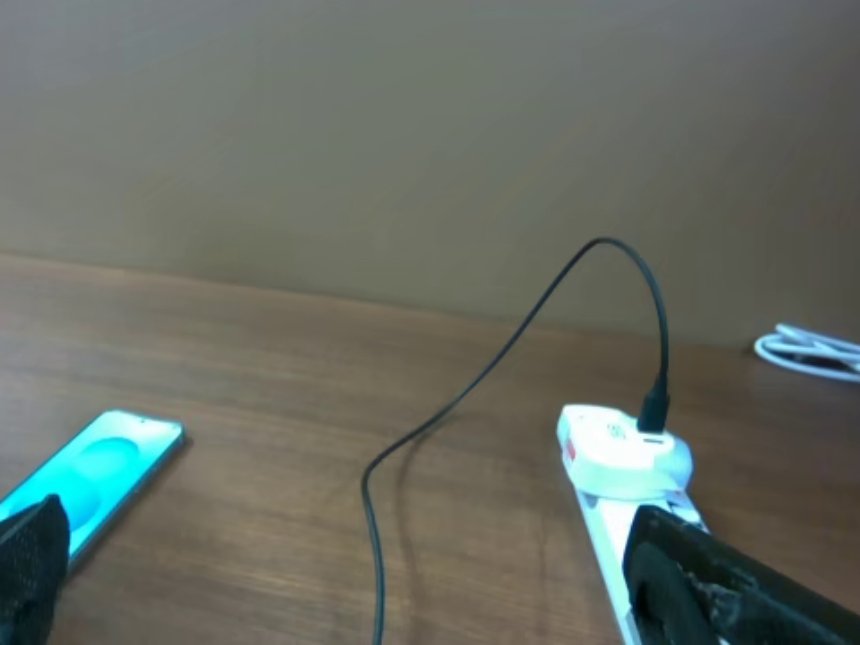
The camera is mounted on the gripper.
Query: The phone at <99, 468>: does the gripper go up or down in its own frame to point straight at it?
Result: down
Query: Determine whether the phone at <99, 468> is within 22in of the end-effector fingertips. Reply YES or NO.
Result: YES
